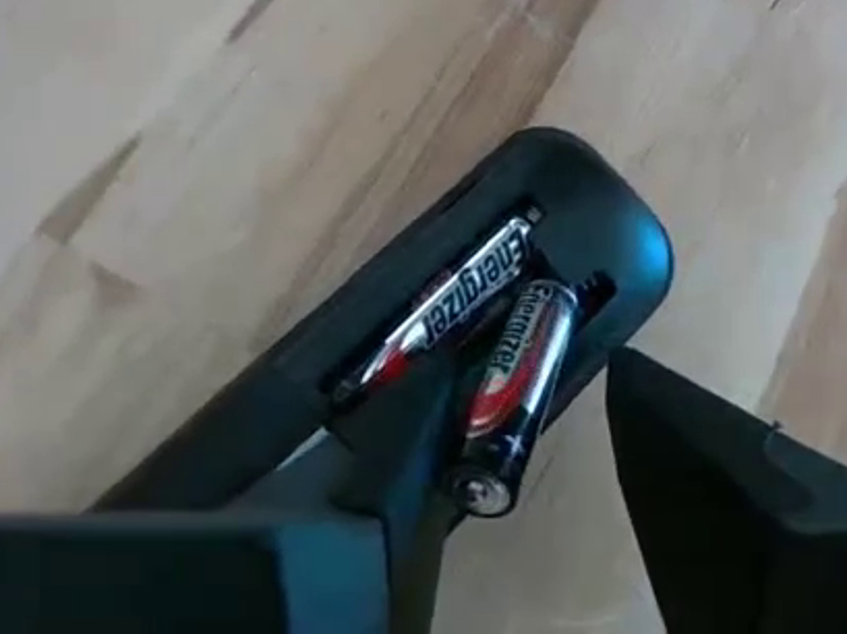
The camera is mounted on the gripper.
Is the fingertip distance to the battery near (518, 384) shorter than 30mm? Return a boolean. True
